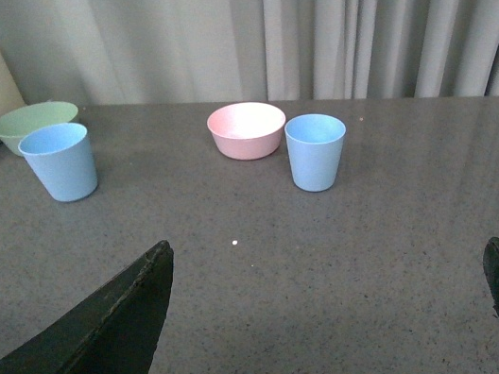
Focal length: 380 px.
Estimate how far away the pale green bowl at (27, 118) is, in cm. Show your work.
Real span ~ 12.4 cm
Edges: (3, 141), (65, 102)
Span in pixels = sqrt((65 - 3)**2 + (141 - 102)**2) = 73 px
Depth = focal length * real span / span in pixels = 380 * 12.4 / 73 = 64.5 cm
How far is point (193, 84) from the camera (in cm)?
73.9
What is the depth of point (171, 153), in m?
0.589
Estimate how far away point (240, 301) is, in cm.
35.7
